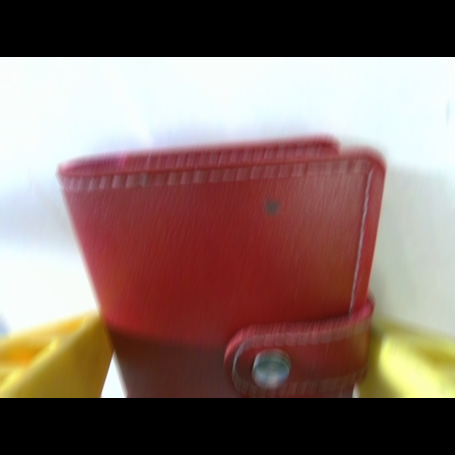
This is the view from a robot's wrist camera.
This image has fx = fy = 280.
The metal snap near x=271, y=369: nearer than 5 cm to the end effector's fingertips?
Yes.
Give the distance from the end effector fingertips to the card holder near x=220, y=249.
Roughly 4.2 cm.
